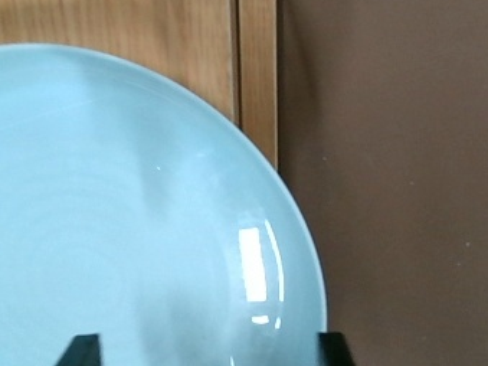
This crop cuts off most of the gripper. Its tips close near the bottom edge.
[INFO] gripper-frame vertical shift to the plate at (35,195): up by 4.0 centimeters
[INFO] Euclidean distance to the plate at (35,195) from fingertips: 8.8 centimeters
